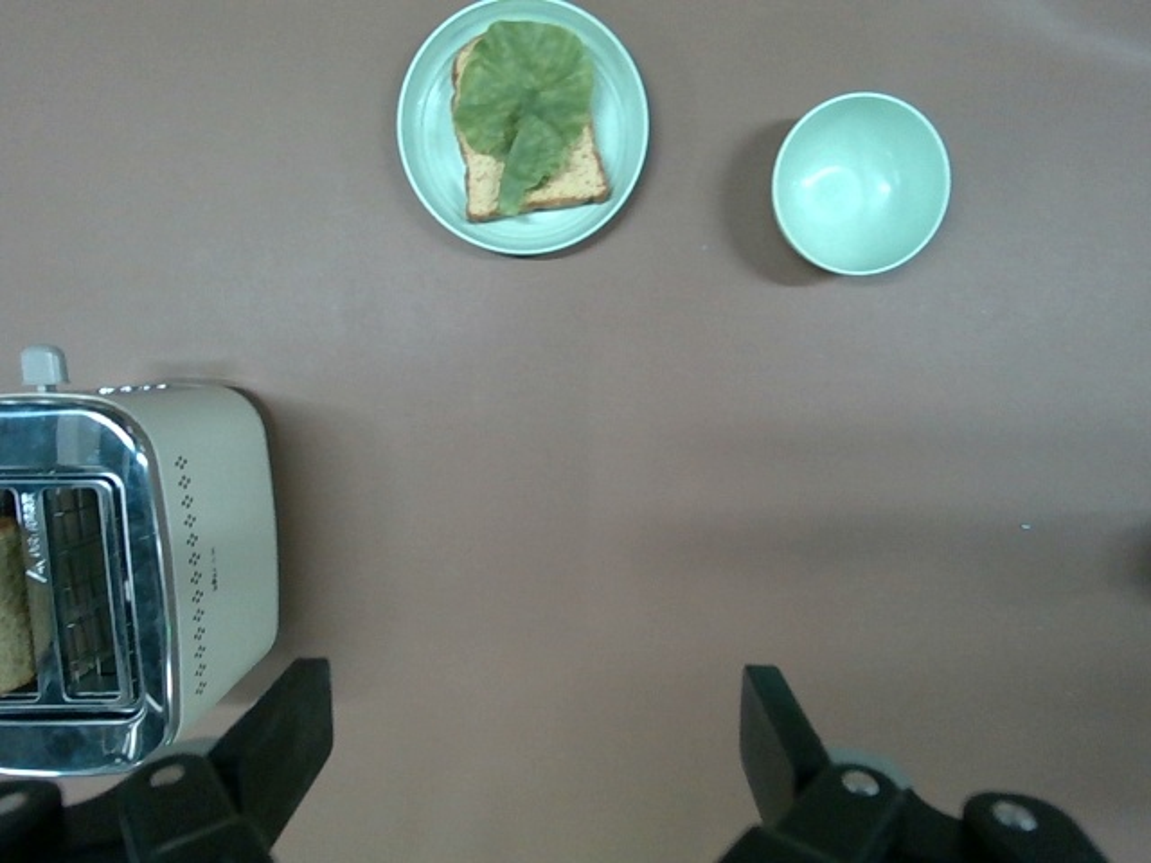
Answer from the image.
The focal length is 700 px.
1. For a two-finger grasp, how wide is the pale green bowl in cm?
13.4
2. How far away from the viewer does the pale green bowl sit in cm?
56.8
